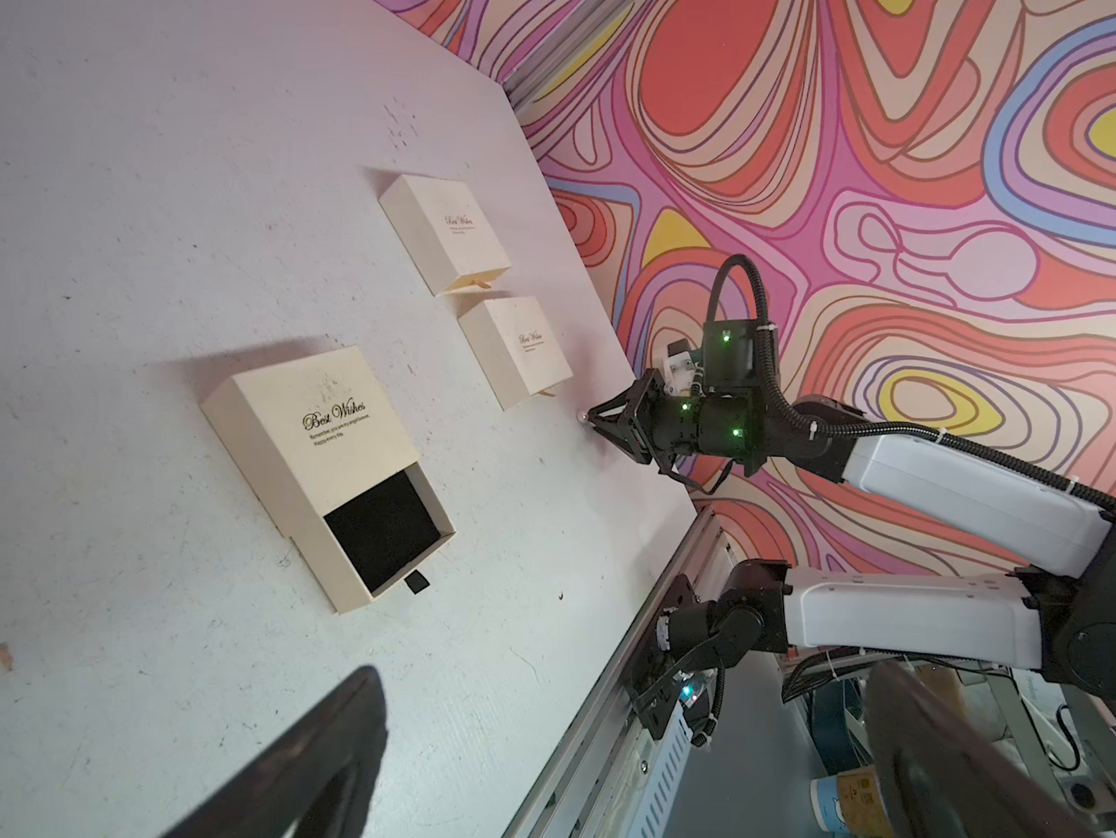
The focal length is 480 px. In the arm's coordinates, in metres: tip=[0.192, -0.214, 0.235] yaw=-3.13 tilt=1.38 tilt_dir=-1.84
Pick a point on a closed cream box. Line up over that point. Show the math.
Closed cream box: pixel (516, 350)
Where the gripper would land: (151, 807)
Error right in the picture ~ 0.088 m
Error up in the picture ~ 0.326 m
Picture right, in the arm's axes = (cos(yaw), sin(yaw)) = (cos(-3.13), sin(-3.13)) = (-1.000, -0.012)
Picture up, in the arm's axes = (-sin(yaw), cos(yaw)) = (0.012, -1.000)
Move = error right * picture right + error up * picture up = 0.088 * (-1.000, -0.012) + 0.326 * (0.012, -1.000) = (-0.084, -0.327) m
New position = tip + move = (0.192, -0.214) + (-0.084, -0.327) = (0.108, -0.541) m
Length of the move = sqrt((-0.084)**2 + (-0.327)**2) = 0.338 m
Lined up already (within 0.02 m)? 0.338 >= 0.02, so no
